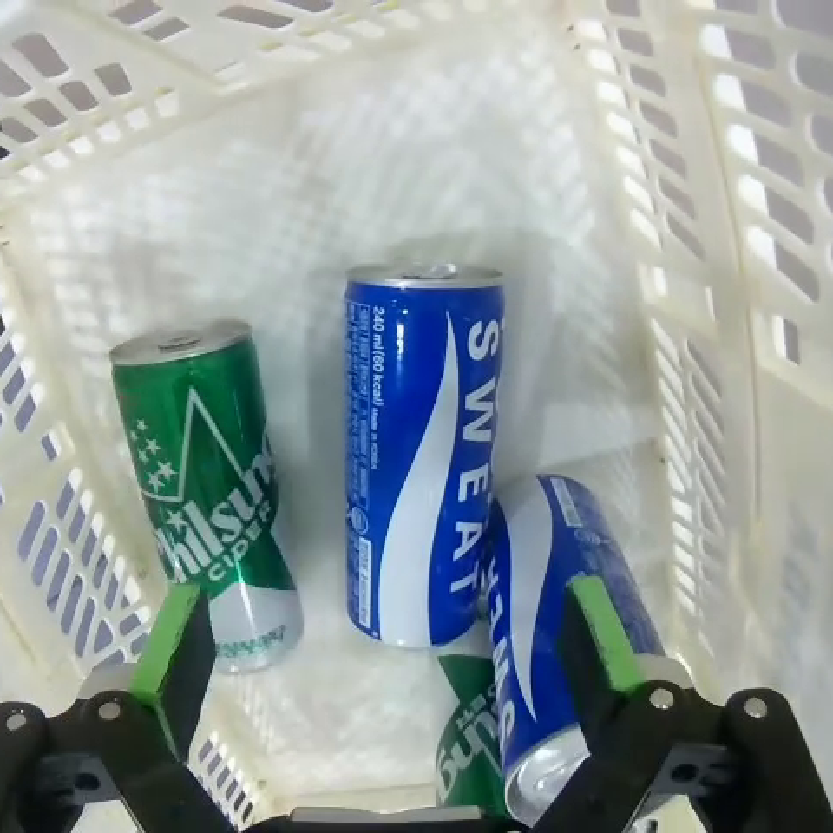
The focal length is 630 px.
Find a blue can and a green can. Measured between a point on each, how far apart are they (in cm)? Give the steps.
Blue can: pixel (419, 452), depth ≈ 19.0 cm
Green can: pixel (207, 486), depth ≈ 20.6 cm
Gap in the image plane ≈ 6.9 cm
Depth gap = 20.6 − 19.0 = 1.6 cm
Total distance = √(gap in the image plane² + depth gap²) = √(6.9² + 1.6²) = 7.1 cm
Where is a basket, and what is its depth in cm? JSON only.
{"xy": [318, 209], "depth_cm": 21.6}
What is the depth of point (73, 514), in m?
0.238
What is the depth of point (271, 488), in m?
0.225
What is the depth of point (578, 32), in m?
0.173
